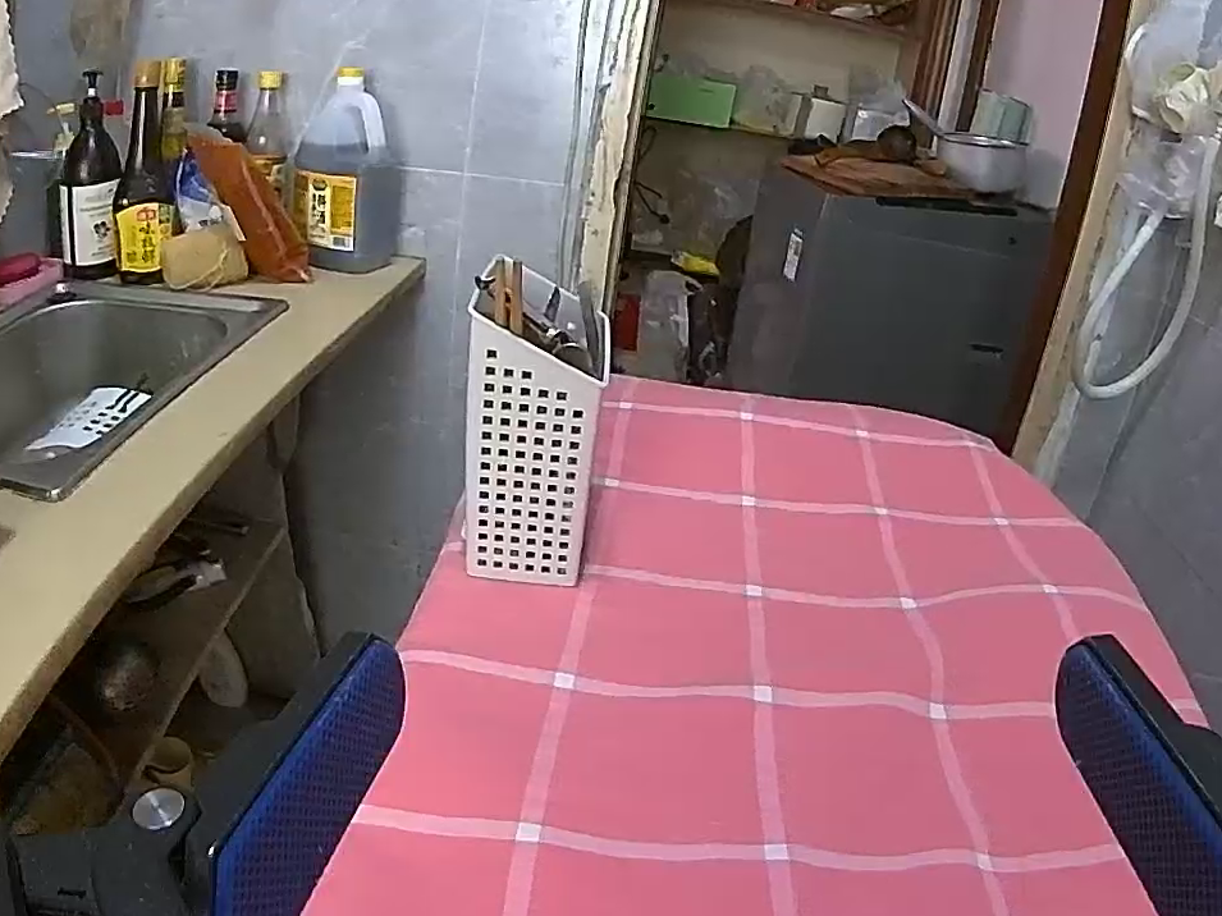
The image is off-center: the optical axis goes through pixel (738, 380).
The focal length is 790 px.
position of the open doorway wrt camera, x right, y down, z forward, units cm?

(42.1, -112.8, 213.0)

